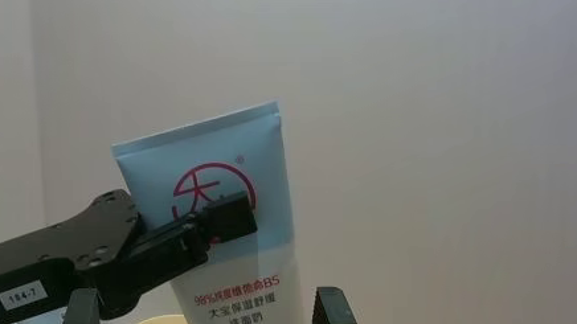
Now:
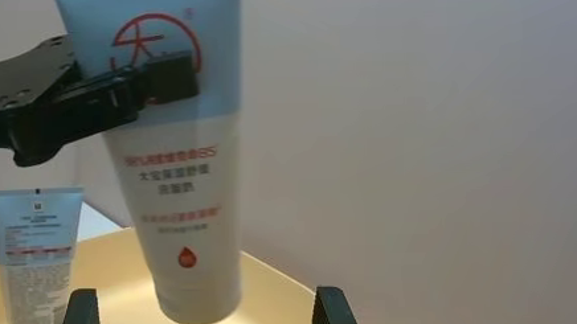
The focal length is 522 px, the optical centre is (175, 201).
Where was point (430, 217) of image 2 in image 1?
[415, 271]
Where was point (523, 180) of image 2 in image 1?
[486, 227]
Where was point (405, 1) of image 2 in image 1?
[358, 96]
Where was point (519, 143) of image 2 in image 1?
[476, 197]
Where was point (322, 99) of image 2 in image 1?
[298, 183]
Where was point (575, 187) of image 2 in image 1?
[529, 226]
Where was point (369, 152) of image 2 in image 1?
[350, 223]
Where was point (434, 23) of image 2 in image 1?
[385, 110]
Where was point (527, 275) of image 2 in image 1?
[509, 307]
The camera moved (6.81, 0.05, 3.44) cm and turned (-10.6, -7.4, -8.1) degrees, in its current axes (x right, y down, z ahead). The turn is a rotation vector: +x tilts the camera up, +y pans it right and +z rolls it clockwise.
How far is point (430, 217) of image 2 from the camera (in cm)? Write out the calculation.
Same point in image 1: (415, 271)
Lens distortion: small
Without the rotation = (415, 271) rotated by (10.6, 7.4, 8.1) degrees = (492, 216)
Disparity in x = 492 - 430 = 62 px
Pixels from centre = 492 - 175 = 317 px
Depth = (focal length × move right - pixels from centre × move ahead) / disparity = (522 × 6.81 - 317 × 3.44) / 62 = (3554.82 - 1090.48) / 62 = 2464.34 / 62 = 39.7 cm
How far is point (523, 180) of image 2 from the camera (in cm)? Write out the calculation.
Same point in image 1: (486, 227)
Lens distortion: small
Without the rotation = (486, 227) rotated by (10.6, 7.4, 8.1) degrees = (585, 181)
Disparity in x = 585 - 523 = 62 px
Pixels from centre = 585 - 175 = 410 px
Depth = (focal length × move right - pixels from centre × move ahead) / disparity = (522 × 6.81 - 410 × 3.44) / 62 = (3554.82 - 1410.4) / 62 = 2144.42 / 62 = 34.6 cm
